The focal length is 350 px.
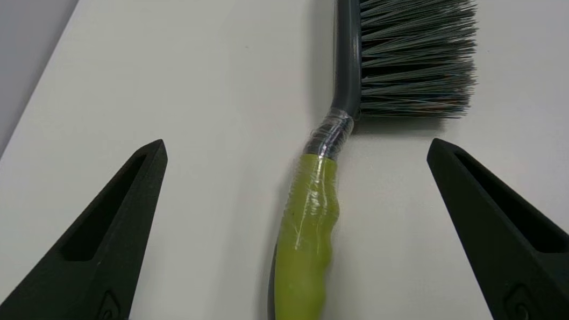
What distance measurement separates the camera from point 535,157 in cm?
20.3

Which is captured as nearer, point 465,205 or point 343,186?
point 465,205

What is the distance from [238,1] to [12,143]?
209mm

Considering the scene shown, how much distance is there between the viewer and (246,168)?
0.23m

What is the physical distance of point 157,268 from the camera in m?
0.21

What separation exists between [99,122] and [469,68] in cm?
25.6

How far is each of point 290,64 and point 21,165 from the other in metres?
0.22

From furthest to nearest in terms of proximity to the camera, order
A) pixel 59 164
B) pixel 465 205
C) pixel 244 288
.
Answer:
pixel 59 164
pixel 244 288
pixel 465 205

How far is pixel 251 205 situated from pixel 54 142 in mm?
166

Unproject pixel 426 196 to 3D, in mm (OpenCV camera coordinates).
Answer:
(83, 22, 205)

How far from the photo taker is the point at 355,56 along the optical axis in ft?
0.69

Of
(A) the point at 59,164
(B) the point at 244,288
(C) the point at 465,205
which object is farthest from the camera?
(A) the point at 59,164

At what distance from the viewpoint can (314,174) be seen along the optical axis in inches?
7.35

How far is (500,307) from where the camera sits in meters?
0.08

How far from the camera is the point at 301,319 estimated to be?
6.27 inches

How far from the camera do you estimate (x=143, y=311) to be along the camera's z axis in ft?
0.68

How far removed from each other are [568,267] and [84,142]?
28.1 cm

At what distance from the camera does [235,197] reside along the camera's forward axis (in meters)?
0.22

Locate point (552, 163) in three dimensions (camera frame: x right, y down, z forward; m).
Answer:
(0.153, 0.002, 0.200)

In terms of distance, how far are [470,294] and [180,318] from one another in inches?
6.39

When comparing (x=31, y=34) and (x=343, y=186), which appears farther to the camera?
(x=31, y=34)

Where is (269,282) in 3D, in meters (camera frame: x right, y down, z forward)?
(-0.009, 0.072, 0.201)

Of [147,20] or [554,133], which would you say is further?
[147,20]
